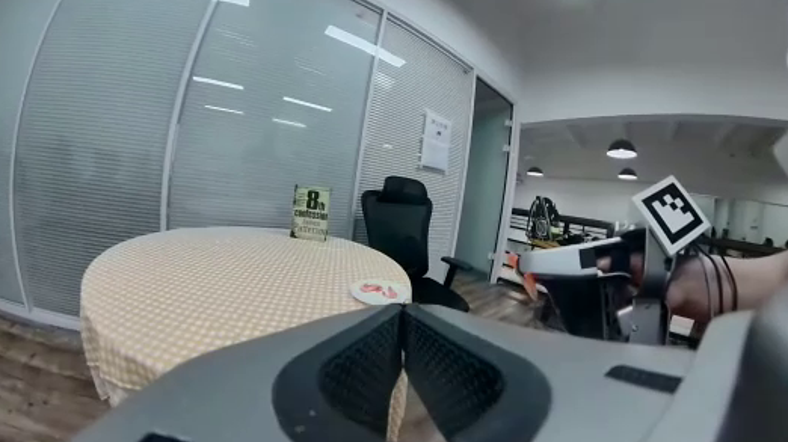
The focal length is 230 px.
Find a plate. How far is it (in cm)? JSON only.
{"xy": [369, 291], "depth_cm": 56.9}
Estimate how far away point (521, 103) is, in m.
2.675
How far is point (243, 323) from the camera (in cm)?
34.8
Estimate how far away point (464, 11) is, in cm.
196.4
